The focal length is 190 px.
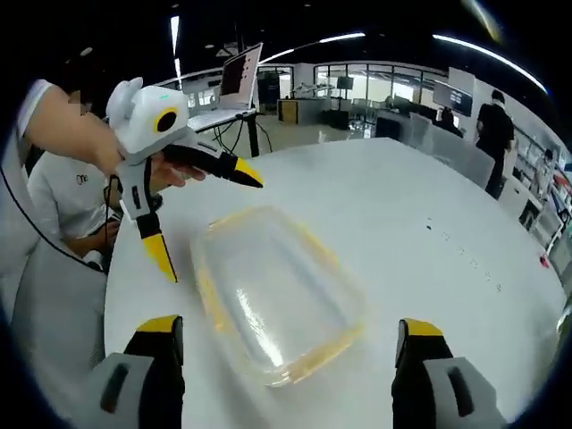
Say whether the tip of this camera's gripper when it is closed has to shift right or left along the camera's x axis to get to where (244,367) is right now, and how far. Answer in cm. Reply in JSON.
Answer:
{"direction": "left", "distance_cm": 5.5}

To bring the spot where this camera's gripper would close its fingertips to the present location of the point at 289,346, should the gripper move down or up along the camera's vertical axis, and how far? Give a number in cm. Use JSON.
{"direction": "down", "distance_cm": 6.8}

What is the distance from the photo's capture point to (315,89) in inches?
142.81

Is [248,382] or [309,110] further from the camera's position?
[309,110]

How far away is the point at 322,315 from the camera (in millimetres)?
195

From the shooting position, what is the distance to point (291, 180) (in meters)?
0.432

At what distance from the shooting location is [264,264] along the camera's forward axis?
252 millimetres

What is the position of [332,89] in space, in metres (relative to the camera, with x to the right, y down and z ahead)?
(1.084, -3.355, 3.582)

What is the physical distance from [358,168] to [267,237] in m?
0.350

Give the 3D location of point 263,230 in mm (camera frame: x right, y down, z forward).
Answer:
(-39, 4, 306)

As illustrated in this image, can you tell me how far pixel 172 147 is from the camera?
0.175 meters

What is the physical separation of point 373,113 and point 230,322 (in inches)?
191.16

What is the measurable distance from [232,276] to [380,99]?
5.042 metres

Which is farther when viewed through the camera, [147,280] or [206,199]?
[206,199]

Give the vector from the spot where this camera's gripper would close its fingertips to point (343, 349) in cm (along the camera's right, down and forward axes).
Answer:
(4.8, 7.2, 3.4)

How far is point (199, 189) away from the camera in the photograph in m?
0.431

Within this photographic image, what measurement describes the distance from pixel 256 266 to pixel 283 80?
5.534m

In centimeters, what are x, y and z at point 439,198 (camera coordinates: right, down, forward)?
(39.5, -7.6, 36.9)

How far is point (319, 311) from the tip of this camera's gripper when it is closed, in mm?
86

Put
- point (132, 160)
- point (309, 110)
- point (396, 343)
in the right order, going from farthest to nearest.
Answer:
point (309, 110)
point (396, 343)
point (132, 160)

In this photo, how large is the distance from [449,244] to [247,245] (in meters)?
0.364

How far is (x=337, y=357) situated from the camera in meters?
0.156

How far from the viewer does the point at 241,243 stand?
28.5 cm

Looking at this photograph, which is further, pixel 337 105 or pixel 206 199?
pixel 337 105

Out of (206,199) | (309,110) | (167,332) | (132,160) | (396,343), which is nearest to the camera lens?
(167,332)

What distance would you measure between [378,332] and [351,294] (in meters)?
0.059

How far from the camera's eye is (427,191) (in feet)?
1.289
